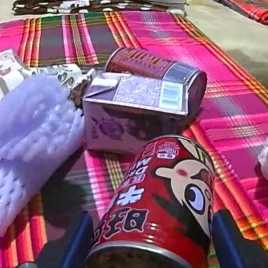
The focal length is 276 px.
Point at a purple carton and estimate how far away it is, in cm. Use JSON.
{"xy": [129, 110], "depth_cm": 18.0}
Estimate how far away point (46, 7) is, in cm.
66.2
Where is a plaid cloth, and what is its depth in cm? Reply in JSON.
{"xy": [245, 114], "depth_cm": 27.2}
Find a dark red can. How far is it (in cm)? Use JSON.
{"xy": [155, 70], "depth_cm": 22.5}
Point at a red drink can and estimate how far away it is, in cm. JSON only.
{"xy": [155, 217], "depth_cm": 9.9}
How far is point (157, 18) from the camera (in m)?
0.462
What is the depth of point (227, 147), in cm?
23.2
